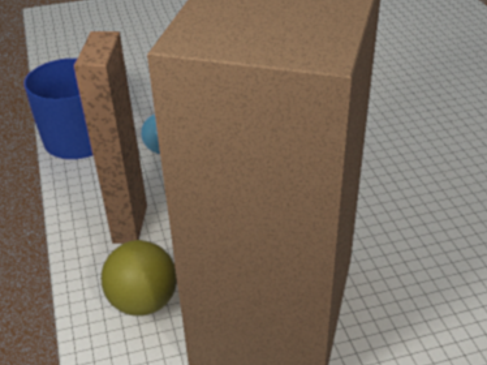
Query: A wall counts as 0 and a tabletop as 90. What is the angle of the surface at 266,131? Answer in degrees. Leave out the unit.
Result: 0
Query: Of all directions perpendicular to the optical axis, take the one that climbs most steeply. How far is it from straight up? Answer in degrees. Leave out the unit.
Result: 39
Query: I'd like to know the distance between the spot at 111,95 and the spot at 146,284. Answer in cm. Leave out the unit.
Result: 13.6
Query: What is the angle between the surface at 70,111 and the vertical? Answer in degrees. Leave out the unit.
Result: 1
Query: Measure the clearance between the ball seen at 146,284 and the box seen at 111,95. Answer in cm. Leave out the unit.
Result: 3.8
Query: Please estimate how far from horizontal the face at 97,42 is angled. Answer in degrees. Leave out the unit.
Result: 0
